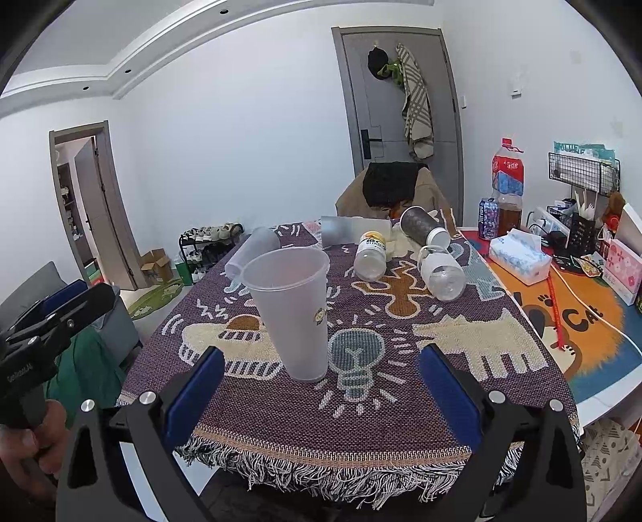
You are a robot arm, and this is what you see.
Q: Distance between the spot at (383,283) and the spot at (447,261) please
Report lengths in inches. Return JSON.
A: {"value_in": 5.3}
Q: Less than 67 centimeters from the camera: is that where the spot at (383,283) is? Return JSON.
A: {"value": true}
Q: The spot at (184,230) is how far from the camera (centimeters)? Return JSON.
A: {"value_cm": 226.7}
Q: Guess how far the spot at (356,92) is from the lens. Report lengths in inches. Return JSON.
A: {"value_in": 58.5}
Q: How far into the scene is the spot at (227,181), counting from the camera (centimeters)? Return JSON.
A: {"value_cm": 197.8}
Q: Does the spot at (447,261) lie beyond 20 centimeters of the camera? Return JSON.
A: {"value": true}
